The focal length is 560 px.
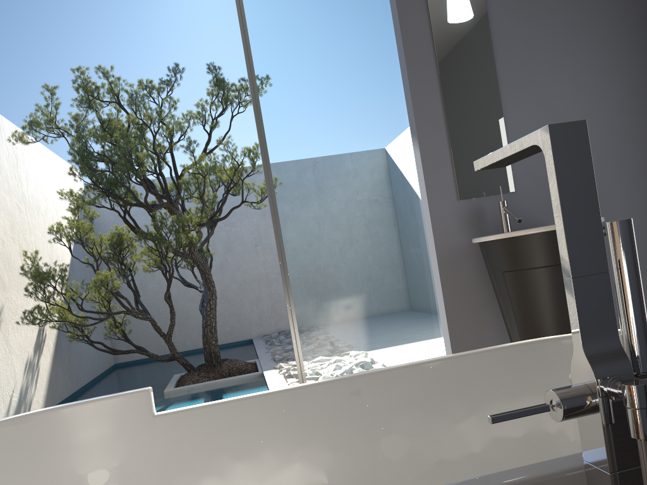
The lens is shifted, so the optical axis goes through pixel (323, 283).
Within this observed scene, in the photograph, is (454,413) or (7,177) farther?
(7,177)

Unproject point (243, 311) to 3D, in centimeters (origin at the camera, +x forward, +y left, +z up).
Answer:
(900, 129, -45)

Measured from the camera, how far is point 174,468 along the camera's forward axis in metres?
1.48

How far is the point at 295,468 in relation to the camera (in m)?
1.53

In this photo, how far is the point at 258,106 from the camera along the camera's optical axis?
10.5ft

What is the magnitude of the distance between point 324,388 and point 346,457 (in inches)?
7.9

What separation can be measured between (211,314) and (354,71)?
134 inches

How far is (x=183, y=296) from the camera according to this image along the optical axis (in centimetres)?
884

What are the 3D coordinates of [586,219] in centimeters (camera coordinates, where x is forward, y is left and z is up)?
(70, -33, 8)

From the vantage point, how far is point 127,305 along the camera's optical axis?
8.71 meters

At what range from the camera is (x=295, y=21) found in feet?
10.6

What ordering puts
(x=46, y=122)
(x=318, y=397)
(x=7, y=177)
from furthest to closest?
(x=7, y=177) > (x=46, y=122) > (x=318, y=397)

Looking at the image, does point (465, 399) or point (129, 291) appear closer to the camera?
point (465, 399)

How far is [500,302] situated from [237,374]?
3576mm

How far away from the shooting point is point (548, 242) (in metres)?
2.63

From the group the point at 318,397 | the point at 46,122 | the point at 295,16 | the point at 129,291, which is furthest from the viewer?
the point at 129,291

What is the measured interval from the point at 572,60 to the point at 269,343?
212 inches

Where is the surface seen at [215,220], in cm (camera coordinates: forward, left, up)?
(540, 104, 61)

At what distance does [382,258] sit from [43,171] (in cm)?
518

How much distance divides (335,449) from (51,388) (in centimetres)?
509

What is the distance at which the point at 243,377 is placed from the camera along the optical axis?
5713mm

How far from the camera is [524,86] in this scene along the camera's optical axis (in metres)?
3.34
